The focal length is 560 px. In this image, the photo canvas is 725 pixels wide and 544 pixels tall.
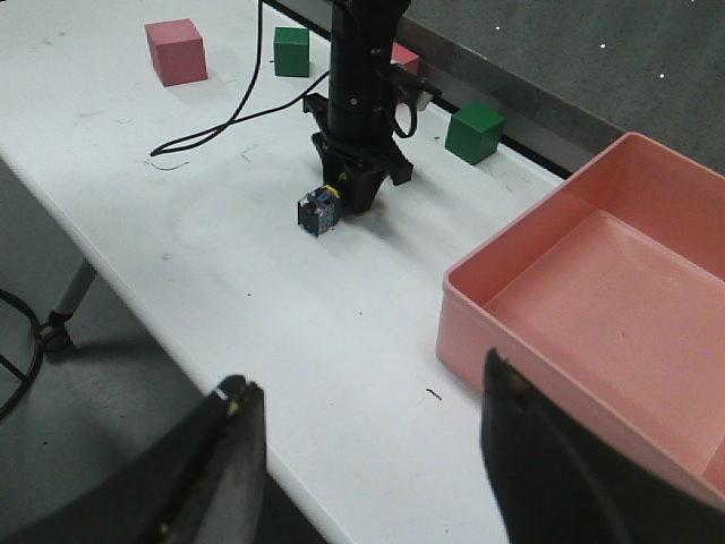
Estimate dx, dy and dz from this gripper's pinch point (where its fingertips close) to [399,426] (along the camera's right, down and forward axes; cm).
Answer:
(3.0, 10.4, 33.8)

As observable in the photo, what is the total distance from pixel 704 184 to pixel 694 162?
0.075 feet

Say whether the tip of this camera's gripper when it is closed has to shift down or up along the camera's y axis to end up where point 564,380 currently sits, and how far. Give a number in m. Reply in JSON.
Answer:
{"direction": "down", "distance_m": 0.051}

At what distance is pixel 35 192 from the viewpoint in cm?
59.8

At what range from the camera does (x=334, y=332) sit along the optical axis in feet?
1.673

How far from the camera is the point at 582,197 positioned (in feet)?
1.887

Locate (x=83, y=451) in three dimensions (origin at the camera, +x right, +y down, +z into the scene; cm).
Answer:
(-56.0, 39.1, 114.4)

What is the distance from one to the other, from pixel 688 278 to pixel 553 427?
0.586 m

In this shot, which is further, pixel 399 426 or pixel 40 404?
pixel 40 404

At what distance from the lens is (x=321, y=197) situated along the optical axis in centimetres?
57.3

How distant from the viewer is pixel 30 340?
50.96 inches

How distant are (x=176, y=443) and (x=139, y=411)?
1.245 metres

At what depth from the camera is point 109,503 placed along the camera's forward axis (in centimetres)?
7.0

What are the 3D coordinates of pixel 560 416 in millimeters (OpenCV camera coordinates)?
(32, 25, 90)

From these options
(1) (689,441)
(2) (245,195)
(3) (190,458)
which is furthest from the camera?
(2) (245,195)

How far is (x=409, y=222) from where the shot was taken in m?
0.613

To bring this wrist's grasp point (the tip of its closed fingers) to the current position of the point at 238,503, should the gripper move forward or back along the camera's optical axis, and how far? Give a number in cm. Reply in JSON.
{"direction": "back", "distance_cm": 2.0}

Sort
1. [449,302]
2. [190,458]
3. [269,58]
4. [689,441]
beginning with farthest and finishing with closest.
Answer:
[269,58] → [689,441] → [449,302] → [190,458]

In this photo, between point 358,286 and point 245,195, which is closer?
point 358,286

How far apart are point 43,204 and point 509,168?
527 mm

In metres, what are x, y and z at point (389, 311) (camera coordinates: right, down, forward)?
(0.029, 0.050, 0.531)

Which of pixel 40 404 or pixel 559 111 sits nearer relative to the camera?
pixel 559 111

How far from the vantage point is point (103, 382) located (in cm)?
124.7

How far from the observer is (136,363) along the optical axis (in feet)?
4.208

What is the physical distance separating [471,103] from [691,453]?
0.440 meters

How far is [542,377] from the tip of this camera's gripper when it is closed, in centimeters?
31.5

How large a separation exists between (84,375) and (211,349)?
925 millimetres
